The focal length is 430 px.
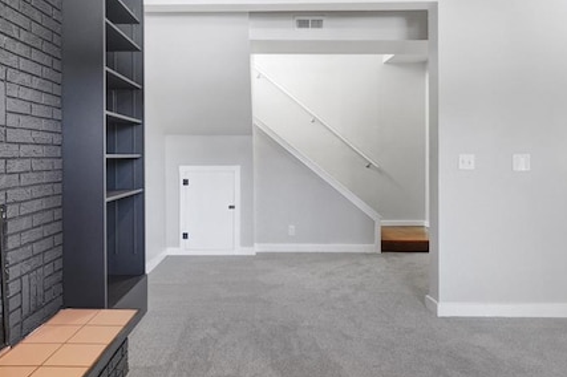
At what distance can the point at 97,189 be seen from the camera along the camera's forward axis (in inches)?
86.5

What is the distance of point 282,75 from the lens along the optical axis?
21.0 ft

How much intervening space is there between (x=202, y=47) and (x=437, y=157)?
2.21m

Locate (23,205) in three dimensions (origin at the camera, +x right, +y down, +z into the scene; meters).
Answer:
(-1.16, 0.07, 1.83)

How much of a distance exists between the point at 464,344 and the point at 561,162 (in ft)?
5.12

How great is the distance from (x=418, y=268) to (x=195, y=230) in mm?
2524

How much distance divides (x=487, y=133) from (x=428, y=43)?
34.0 inches

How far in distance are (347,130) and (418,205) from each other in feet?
5.05

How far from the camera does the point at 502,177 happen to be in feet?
11.0

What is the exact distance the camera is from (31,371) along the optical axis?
156 centimetres

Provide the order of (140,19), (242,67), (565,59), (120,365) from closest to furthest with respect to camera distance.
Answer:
1. (120,365)
2. (140,19)
3. (565,59)
4. (242,67)

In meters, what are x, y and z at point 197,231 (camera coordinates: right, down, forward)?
(-1.05, 0.51, 5.18)

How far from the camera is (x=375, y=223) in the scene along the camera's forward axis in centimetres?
544

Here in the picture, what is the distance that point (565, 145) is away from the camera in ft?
11.0

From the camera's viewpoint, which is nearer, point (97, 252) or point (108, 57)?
point (97, 252)

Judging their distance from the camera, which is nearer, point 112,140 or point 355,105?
point 112,140

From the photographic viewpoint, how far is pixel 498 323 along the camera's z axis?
129 inches

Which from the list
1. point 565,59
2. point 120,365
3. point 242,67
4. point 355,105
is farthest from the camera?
point 355,105

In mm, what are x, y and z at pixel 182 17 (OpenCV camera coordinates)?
(-882, -1486, 3619)

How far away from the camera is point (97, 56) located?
2160mm

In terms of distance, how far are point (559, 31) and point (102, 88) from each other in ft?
10.6

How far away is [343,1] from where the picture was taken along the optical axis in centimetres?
319
